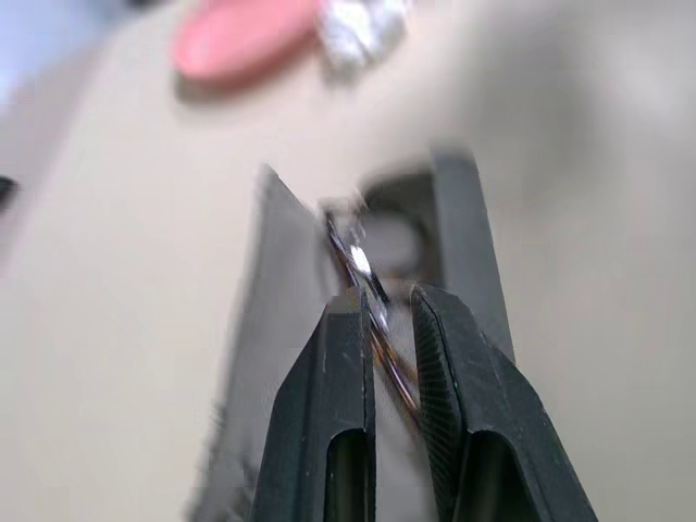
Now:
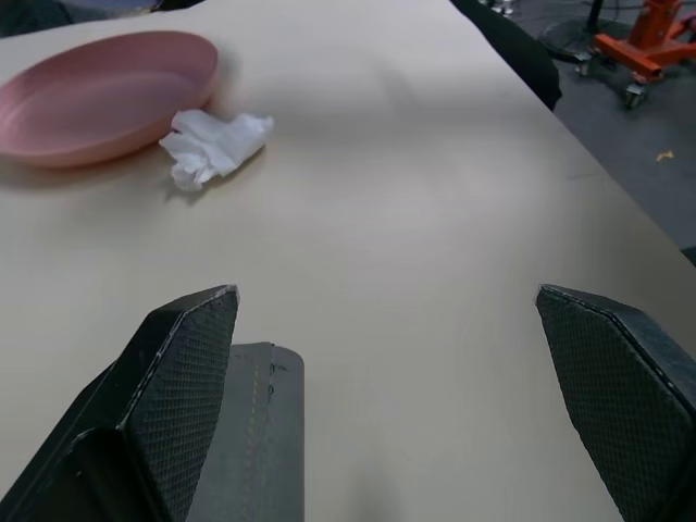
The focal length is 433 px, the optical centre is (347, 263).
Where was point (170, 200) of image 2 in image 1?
[330, 82]
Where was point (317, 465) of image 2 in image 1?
[507, 238]
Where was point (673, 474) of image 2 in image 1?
on the gripper
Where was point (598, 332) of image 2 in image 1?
on the gripper
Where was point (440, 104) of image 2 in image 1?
out of view
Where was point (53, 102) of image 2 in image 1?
[212, 34]
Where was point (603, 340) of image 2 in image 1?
on the gripper
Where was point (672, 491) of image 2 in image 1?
on the gripper
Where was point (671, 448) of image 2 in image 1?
on the gripper
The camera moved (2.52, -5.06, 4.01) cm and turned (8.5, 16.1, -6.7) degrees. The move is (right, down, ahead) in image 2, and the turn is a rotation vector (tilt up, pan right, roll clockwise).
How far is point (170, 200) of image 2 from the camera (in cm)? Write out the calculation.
In image 1: (330, 82)
Lens distortion: small
Without the rotation = (330, 82) rotated by (-8.5, -16.1, 6.7) degrees = (226, 140)
Shift in y = 140 − 200 = -60 px
Pixels from centre = 140 − 263 = -123 px
Depth = (focal length × move down − pixels from centre × move ahead) ÷ shift = (433 × (-5.06) − (-123) × 4.01) ÷ (-60) = (-2190.98 − (-493.23)) ÷ (-60) = -1697.75 ÷ (-60) = 28.3 cm
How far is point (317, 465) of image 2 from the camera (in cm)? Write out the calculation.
In image 1: (507, 238)
Lens distortion: small
Without the rotation = (507, 238) rotated by (-8.5, -16.1, 6.7) degrees = (377, 313)
Shift in y = 313 − 465 = -152 px
Pixels from centre = 313 − 263 = 50 px
Depth = (focal length × move down − pixels from centre × move ahead) ÷ shift = (433 × (-5.06) − 50 × 4.01) ÷ (-152) = (-2190.98 − 200.5) ÷ (-152) = -2391.48 ÷ (-152) = 15.7 cm
